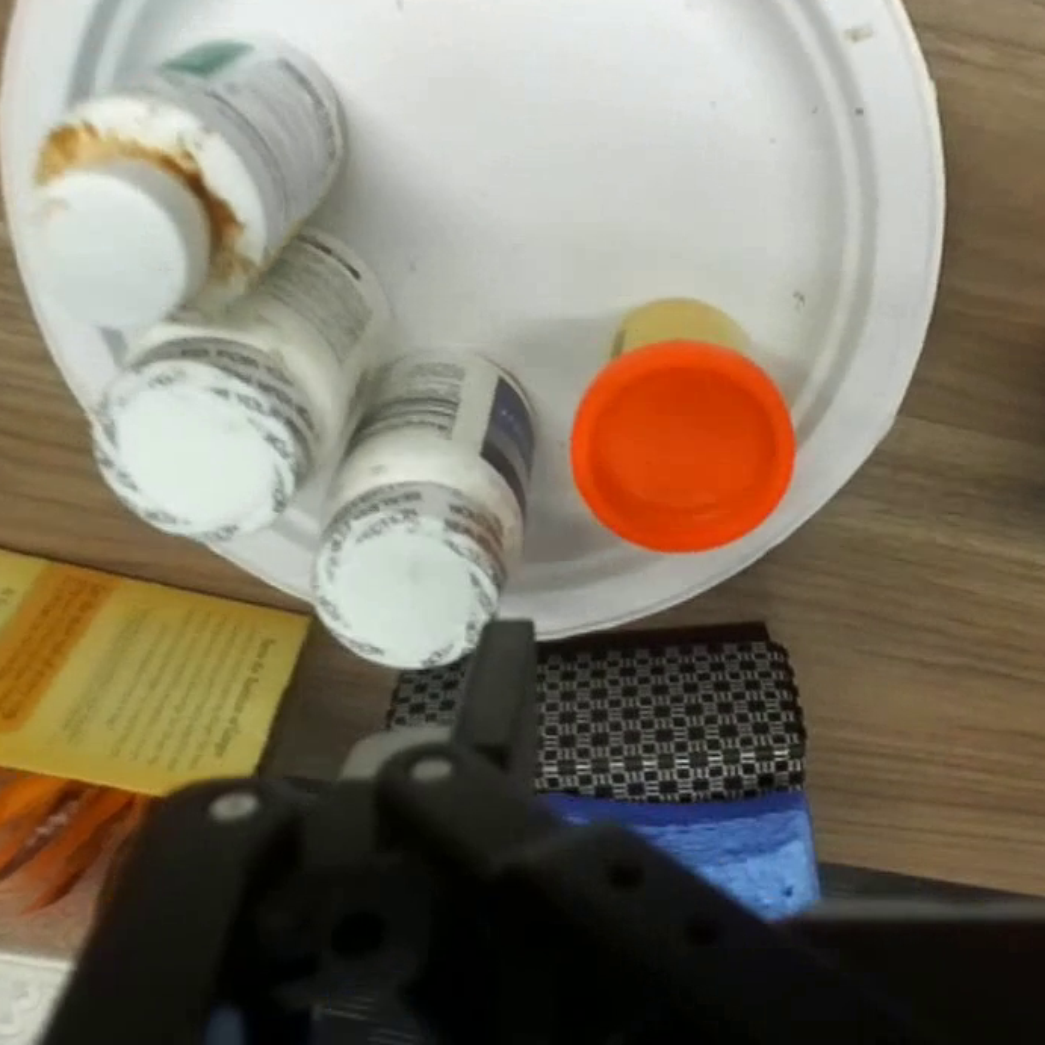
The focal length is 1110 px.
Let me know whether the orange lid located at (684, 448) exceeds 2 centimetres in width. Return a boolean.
true
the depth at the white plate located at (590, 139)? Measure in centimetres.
26.7 centimetres from the camera.
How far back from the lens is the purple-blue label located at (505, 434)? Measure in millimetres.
Depth: 270 millimetres.
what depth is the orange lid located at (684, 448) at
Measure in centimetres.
I'd estimate 24.9 centimetres.
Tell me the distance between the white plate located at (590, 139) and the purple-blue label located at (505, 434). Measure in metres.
Around 0.074 metres, point to point.
